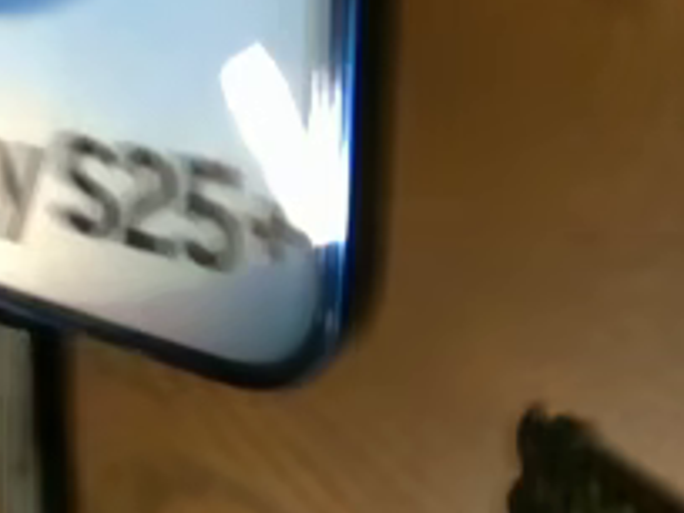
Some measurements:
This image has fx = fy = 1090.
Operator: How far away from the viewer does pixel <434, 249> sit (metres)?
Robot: 0.331 metres
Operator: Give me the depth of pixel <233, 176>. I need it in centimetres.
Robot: 8.1 centimetres
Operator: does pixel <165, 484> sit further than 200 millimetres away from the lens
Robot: yes
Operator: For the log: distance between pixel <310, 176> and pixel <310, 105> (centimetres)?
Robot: 0.5 centimetres
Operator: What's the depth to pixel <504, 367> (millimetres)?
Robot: 316 millimetres
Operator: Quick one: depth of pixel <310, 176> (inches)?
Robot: 3.1 inches
